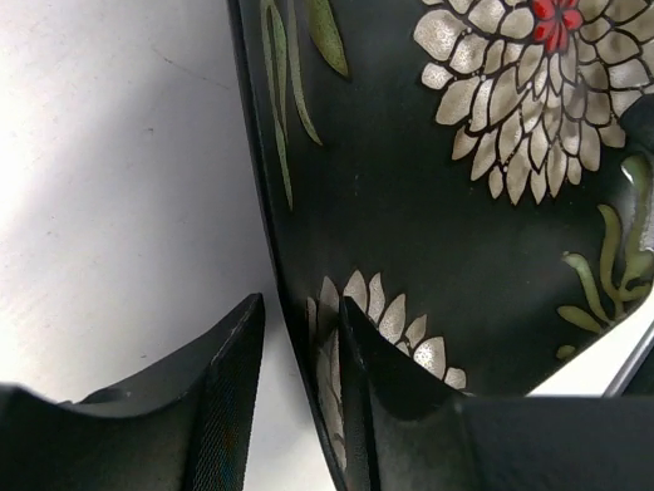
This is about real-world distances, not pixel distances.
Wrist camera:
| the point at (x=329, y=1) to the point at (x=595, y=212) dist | 15.0 cm. |
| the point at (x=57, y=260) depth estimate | 11.4 cm. |
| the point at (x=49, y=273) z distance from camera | 11.4 cm. |
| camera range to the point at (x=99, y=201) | 11.6 cm. |
